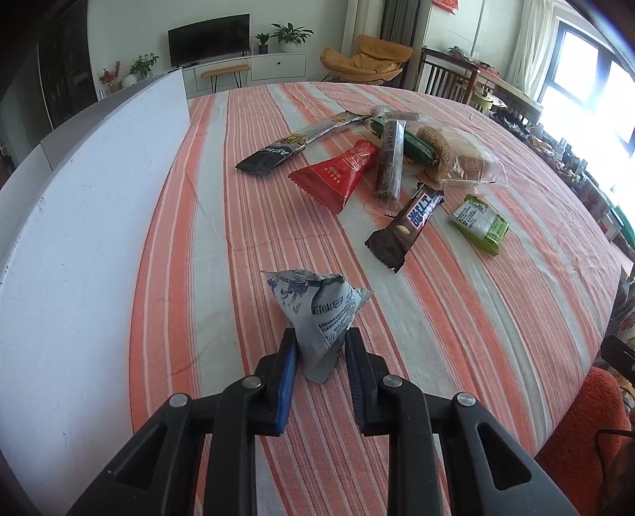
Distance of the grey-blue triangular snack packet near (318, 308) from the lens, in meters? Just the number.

0.096

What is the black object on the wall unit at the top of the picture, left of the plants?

It is a flat-screen television.

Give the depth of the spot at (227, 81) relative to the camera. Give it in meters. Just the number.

1.788

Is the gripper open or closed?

Partly open, around a packet

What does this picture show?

A two-jawed gripper is holding a crumpled packet over a table with a striped cloth, with several other wrapped food items on it and a living room behind.

